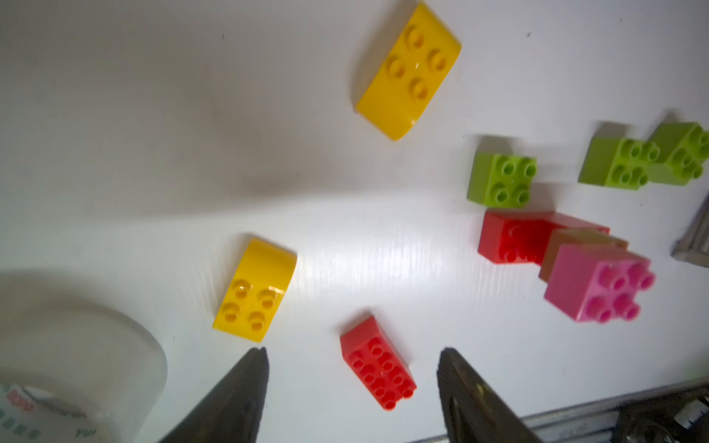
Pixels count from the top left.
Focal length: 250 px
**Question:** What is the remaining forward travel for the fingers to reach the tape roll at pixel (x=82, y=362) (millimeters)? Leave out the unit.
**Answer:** 20

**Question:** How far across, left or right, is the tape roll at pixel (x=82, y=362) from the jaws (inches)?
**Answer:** 5.5 to the left

